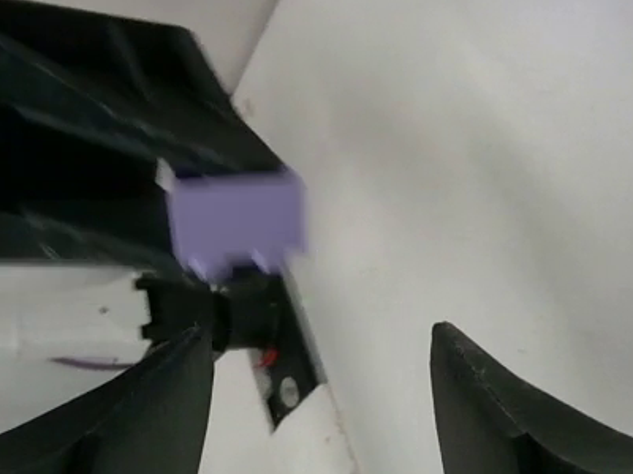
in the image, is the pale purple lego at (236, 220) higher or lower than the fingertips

higher

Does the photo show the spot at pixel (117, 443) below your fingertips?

yes

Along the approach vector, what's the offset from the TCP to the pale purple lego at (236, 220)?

about 0.023 m

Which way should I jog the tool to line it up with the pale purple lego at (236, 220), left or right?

left

